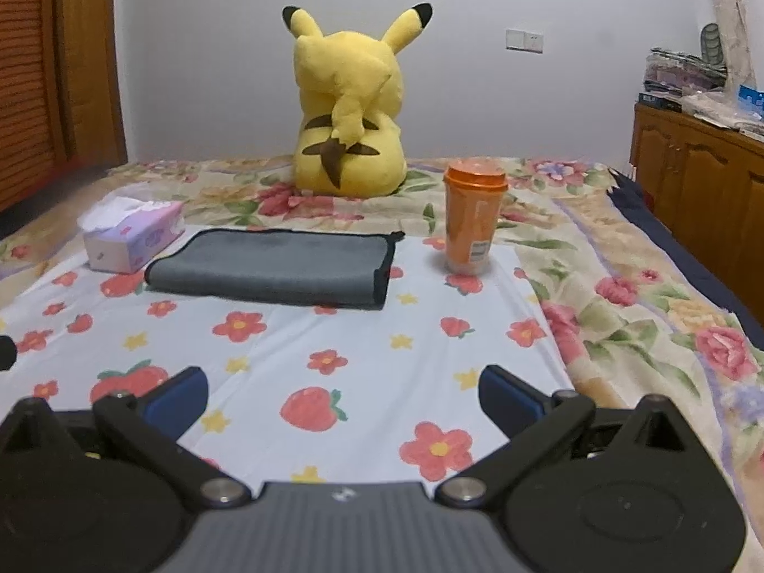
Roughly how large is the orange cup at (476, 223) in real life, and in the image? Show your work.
Actual size ≈ 14.9 cm
Edge pixels: (475, 157), (478, 273)
Size in pixels = √((478 − 475)² + (273 − 157)²) = 116 px
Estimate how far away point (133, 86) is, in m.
1.77
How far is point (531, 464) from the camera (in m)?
0.06
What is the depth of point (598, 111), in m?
1.53
